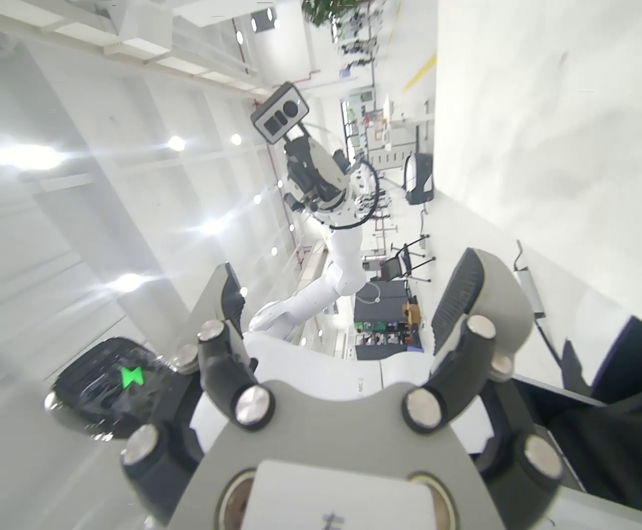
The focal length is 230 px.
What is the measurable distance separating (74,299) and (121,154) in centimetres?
241.6

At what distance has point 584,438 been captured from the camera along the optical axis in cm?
45.6

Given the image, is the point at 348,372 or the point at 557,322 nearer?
the point at 348,372

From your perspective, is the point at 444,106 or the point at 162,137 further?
the point at 162,137

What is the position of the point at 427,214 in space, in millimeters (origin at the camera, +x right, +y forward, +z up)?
(1359, 3502, 521)

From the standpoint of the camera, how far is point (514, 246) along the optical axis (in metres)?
1.489

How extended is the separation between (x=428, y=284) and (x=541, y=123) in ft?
12.607

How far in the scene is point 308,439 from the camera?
0.174 ft

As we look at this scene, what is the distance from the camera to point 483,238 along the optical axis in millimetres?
1892

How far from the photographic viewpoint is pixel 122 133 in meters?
3.761

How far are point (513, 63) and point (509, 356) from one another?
15.95 inches

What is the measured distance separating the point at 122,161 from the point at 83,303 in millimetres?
2387

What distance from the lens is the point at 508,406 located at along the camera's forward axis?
6.7cm

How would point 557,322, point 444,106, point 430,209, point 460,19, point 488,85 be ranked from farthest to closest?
point 430,209 > point 557,322 > point 444,106 > point 460,19 > point 488,85

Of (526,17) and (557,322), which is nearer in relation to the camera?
(526,17)

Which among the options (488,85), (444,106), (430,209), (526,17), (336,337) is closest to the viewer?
(526,17)

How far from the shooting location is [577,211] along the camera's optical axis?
225 mm

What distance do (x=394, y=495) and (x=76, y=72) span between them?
18.876 ft

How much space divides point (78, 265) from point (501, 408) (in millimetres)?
5339

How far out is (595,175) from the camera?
203 mm

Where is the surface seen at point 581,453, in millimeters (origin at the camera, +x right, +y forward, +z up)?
(489, 449, -418)

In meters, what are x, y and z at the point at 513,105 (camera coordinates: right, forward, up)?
(0.238, 0.308, 0.195)

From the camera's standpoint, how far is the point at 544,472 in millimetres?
52
